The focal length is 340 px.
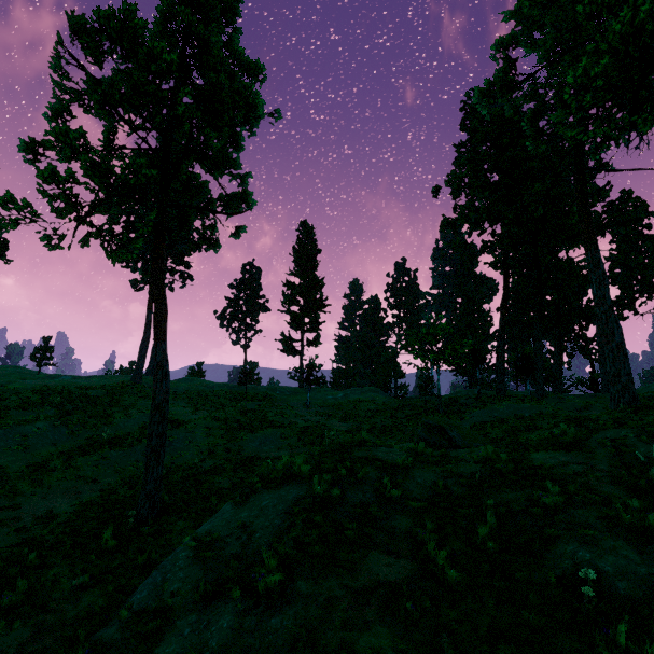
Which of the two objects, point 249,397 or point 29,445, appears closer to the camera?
point 29,445

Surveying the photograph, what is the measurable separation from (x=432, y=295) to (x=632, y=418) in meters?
59.9

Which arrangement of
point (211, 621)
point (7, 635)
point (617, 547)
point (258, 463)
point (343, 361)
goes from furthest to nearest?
point (343, 361), point (258, 463), point (7, 635), point (617, 547), point (211, 621)

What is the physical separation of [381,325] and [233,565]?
60.1 m

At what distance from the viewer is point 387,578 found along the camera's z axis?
5.70 m

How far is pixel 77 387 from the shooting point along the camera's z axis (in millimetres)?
31369

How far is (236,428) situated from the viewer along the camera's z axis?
22.5 metres

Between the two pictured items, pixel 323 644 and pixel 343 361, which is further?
pixel 343 361

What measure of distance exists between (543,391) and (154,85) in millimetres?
30817

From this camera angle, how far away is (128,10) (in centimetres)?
970

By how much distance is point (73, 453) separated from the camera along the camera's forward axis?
18.6m

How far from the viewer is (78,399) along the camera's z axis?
1031 inches

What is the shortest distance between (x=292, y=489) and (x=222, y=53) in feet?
55.1

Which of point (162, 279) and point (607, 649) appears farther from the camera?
point (162, 279)

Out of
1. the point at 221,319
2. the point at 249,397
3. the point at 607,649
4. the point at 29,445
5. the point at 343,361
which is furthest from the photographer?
the point at 343,361

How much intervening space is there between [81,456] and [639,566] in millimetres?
21808

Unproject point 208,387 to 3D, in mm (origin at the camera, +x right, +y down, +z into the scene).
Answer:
(-13289, 6839, 38284)

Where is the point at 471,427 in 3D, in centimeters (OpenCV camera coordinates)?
(840, 590, 2015)

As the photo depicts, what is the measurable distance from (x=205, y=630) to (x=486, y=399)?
2795 centimetres

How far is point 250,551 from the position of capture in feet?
22.2

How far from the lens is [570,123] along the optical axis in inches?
388

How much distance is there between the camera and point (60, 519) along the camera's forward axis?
11.7 m

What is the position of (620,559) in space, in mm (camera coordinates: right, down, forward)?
(4562, 3642, 5382)
